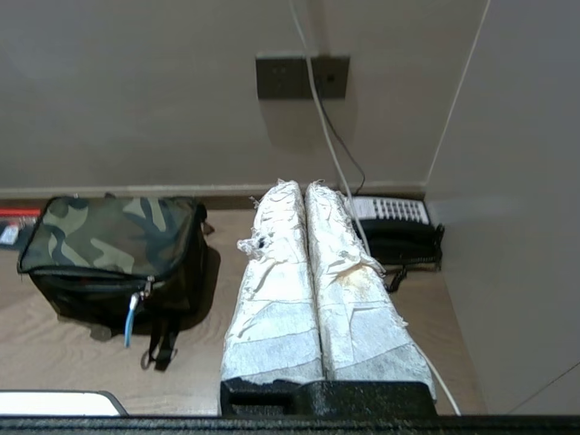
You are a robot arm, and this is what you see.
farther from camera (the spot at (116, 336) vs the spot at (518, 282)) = spot at (116, 336)
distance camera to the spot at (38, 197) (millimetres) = 969
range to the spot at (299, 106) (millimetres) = 806
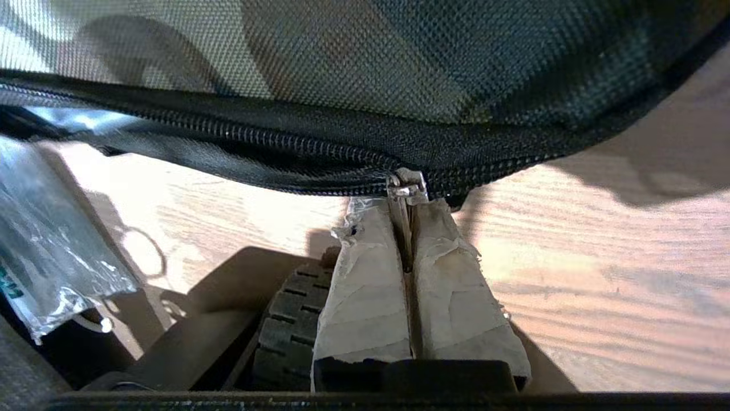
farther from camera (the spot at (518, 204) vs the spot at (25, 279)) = spot at (25, 279)
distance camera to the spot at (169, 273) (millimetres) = 507
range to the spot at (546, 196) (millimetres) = 280
